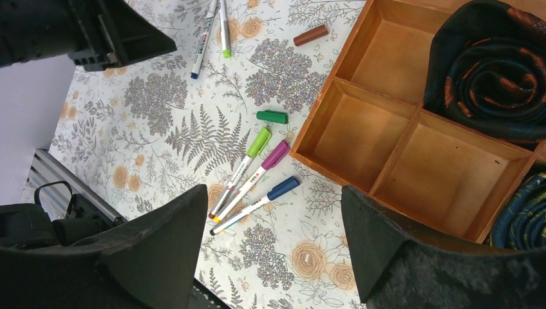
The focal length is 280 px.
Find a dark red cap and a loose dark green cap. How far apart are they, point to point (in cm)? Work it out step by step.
Dark red cap: at (311, 34), depth ≈ 33.1 cm
Loose dark green cap: at (271, 116), depth ≈ 34.4 cm
Offset across the image ≈ 10.7 cm
Depth offset = 34.4 - 33.1 = 1.3 cm
Distance = √(offset across the image² + depth offset²) = √(10.7² + 1.3²) = 10.8 cm
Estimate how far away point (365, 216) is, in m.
0.108
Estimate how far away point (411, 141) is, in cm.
27.5
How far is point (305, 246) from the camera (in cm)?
31.7
